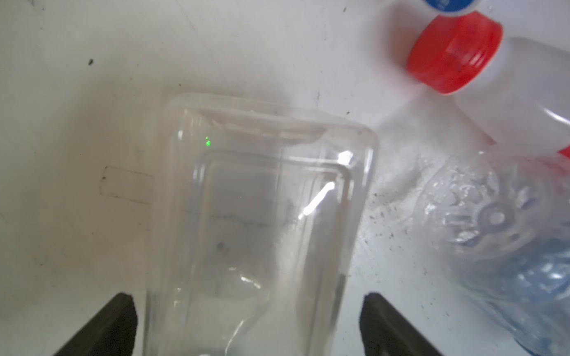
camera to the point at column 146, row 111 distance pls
10.5 centimetres.

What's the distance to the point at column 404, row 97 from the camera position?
13.3 centimetres.

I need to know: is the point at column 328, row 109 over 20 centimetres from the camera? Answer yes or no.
No.

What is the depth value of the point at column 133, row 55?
9.8 centimetres.

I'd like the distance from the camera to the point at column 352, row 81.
12.4 centimetres.

